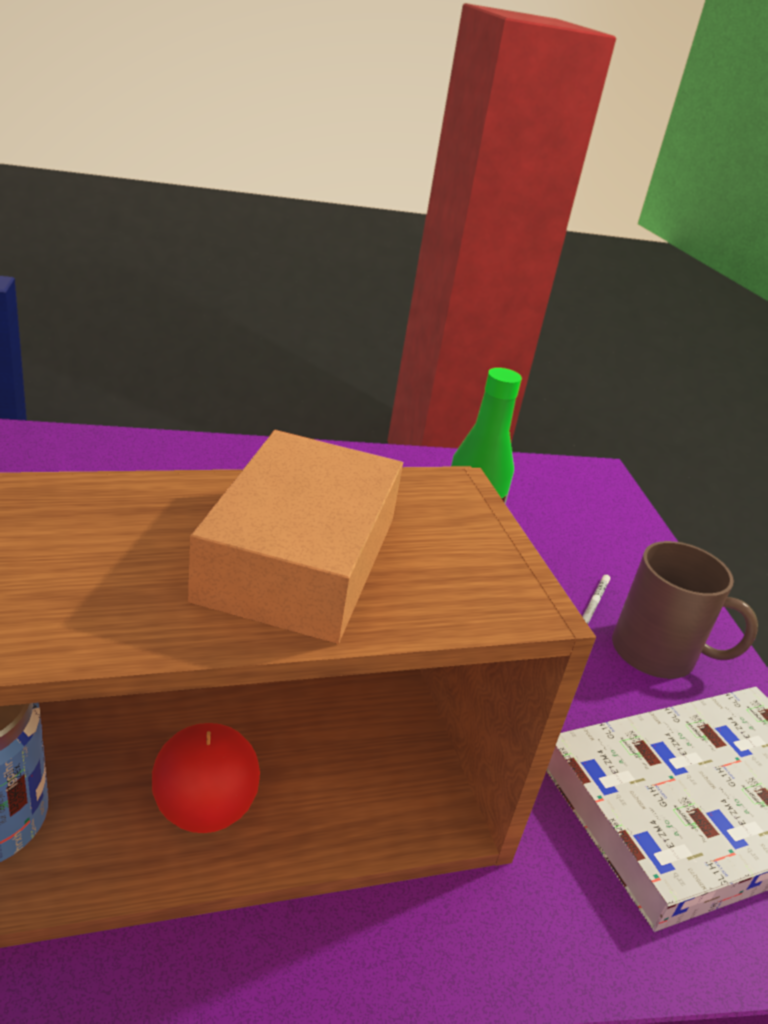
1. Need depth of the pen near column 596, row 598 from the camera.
approximately 89.8 cm
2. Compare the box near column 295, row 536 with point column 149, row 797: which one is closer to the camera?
the box near column 295, row 536
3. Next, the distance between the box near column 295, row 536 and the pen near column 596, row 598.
approximately 51.3 cm
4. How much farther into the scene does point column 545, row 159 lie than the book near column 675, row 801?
approximately 117.2 cm
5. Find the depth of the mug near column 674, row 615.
approximately 78.2 cm
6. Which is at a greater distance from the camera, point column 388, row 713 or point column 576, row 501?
point column 576, row 501
